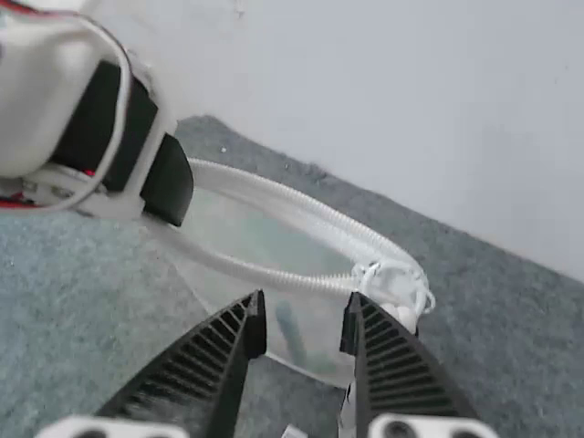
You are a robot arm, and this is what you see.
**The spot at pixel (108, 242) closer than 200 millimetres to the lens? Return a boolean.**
false

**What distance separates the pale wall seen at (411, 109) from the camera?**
approx. 437 millimetres

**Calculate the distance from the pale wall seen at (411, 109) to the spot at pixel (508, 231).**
approx. 160 millimetres

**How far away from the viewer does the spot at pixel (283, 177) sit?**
approx. 540 millimetres

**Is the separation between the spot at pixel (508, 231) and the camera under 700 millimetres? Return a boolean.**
true

